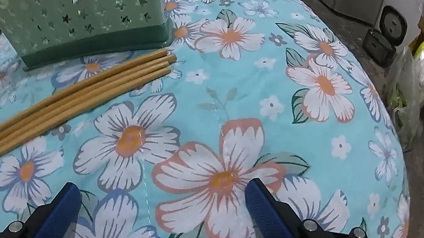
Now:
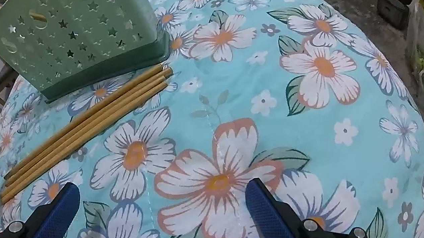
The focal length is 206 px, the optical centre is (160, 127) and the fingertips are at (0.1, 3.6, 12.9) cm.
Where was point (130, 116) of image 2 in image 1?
[125, 97]
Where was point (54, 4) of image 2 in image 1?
out of view
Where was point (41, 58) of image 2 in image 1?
[33, 19]
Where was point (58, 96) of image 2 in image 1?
[40, 64]
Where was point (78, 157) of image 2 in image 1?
[58, 135]
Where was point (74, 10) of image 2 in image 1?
out of view
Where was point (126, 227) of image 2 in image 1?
[117, 221]
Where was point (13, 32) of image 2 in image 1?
out of view
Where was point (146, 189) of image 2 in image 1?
[143, 179]
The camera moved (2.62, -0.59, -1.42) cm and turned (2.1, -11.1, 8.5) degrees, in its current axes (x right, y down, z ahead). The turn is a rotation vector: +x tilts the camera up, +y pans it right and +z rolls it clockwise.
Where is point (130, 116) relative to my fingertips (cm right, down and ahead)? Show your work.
Same point in image 1: (125, 97)
Lens distortion: small
With the camera's turn undone = (125, 97) rotated by (-2.1, 11.1, -8.5) degrees = (162, 108)
Shift in x = 162 - 130 = 32 px
Pixels from centre = 162 - 160 = 2 px
Depth = (focal length * move right - pixels from centre * move ahead) / shift = (206 * 2.62 - 2 * (-1.42)) / 32 = (539.72 - (-2.84)) / 32 = 542.56 / 32 = 17.0 cm
Right of the camera = (x - centre x) * depth / focal length = (130 - 160) * 17.0 / 206 = -2.5 cm
Down from the camera = (y - centre y) * depth / focal length = (116 - 127) * 17.0 / 206 = -0.9 cm
Offset = (right, down, depth) - fingertips = (-2.5, -0.9, 17.0) - (0.1, 3.6, 12.9) = (-2.6, -4.5, 4.1) cm
If I closed now, would that point be between the fingertips? no
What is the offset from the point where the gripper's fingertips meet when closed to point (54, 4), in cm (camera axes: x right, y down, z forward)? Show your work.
Same point in image 1: out of view, so can't triangulate
Depth by eye ~ 14.3 cm
Right of the camera ~ -9.6 cm
Down from the camera ~ -11.0 cm
Offset = (right, down, depth) - fingertips = (-9.6, -11.0, 14.3) - (0.1, 3.6, 12.9) = (-9.7, -14.6, 1.4) cm
If I closed now, would that point be between the fingertips? no
